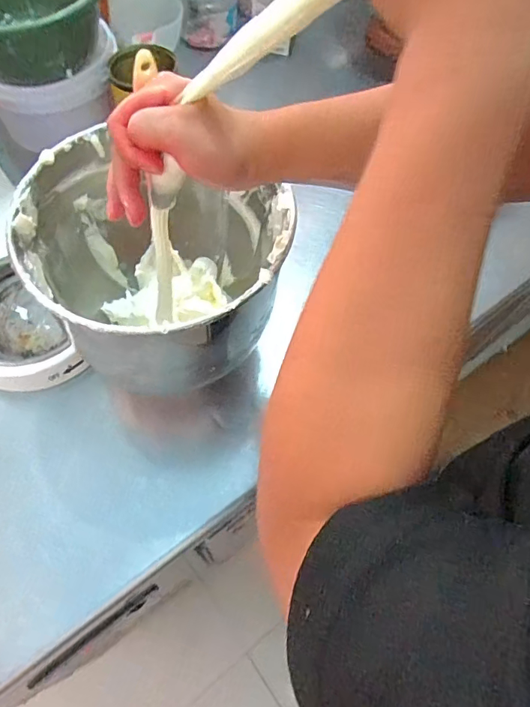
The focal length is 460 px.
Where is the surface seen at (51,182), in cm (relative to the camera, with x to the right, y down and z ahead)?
(-19.3, -15.4, 39.5)

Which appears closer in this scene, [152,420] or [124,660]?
[152,420]

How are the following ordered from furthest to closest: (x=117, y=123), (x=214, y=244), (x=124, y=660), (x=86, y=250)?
(x=124, y=660) > (x=214, y=244) > (x=86, y=250) > (x=117, y=123)

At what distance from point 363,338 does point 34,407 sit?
455 millimetres

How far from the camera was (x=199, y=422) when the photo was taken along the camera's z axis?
51.3 cm

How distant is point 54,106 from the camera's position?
0.617 m

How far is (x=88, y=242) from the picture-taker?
1.556ft

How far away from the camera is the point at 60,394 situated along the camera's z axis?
1.657 ft

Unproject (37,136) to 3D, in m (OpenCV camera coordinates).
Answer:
(-0.342, -0.328, 0.656)

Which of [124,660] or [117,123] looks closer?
[117,123]

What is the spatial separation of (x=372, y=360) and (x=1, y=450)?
1.550 ft

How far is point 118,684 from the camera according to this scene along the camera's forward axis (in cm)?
118.1

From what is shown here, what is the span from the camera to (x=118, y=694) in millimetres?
1168

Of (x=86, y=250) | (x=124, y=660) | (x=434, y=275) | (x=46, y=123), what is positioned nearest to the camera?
(x=434, y=275)

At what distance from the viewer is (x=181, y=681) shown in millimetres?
1244

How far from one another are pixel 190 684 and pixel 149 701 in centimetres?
11.3

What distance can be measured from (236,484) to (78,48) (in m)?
0.590

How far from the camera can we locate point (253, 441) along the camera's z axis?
0.514 metres

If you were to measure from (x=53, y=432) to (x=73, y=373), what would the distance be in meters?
0.068

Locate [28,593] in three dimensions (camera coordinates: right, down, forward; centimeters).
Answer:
(-22.9, 23.1, 43.0)

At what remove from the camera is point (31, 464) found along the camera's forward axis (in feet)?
1.595

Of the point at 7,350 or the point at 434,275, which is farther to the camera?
the point at 7,350

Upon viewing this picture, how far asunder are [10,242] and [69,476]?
263mm
